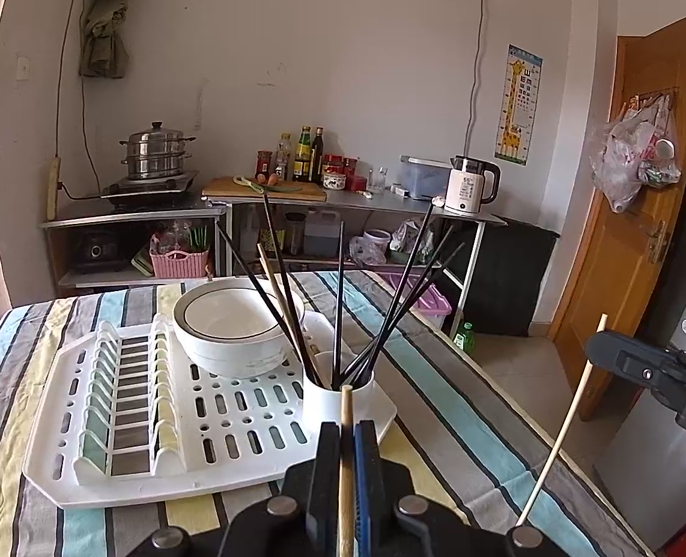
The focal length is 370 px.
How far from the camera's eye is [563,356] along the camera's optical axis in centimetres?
185.9

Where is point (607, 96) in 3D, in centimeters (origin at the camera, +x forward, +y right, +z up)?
(151.3, 146.5, 111.4)

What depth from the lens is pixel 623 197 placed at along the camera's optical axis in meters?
1.203

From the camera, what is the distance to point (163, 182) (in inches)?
47.53

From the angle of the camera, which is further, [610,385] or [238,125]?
[610,385]

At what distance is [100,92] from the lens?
1.277 m

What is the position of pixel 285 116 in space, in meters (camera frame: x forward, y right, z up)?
(1.563, -0.259, 0.747)

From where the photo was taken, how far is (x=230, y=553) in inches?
2.17

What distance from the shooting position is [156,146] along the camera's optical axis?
120.6 centimetres

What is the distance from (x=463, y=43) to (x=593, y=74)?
75.4cm

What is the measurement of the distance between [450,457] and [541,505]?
114 millimetres

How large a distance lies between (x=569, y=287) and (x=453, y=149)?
3.547ft

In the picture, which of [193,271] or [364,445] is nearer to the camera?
[364,445]

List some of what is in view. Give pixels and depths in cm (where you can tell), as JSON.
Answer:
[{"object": "white bowl", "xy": [230, 326], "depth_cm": 42.5}, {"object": "wooden chopstick", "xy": [346, 524]}, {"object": "white utensil cup", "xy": [336, 410]}, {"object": "counter", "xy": [351, 200], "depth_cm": 139.8}, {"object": "white drying rack", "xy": [140, 428], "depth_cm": 31.2}]

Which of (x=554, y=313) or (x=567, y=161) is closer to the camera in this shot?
(x=567, y=161)

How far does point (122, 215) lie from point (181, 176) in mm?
286

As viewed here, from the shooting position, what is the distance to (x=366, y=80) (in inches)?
61.64

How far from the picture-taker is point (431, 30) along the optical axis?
150.4 centimetres
